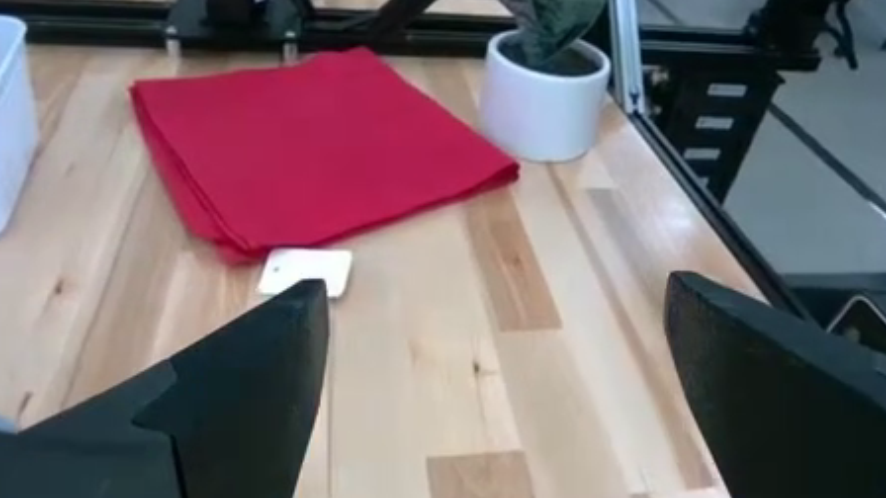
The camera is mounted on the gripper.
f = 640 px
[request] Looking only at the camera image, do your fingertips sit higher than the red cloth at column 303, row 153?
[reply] no
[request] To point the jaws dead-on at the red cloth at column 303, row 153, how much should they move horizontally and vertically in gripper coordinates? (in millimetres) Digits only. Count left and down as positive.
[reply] (108, 77)
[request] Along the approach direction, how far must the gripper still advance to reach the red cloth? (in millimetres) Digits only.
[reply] 351
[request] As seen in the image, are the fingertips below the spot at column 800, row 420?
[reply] no
